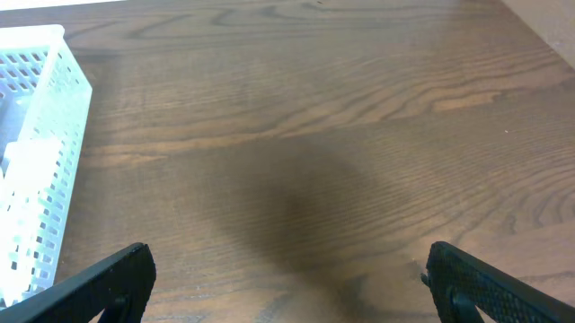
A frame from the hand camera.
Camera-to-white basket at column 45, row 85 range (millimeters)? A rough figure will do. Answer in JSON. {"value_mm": 286}
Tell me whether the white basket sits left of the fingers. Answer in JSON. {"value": true}
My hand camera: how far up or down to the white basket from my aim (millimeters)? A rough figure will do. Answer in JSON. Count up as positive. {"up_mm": 20}
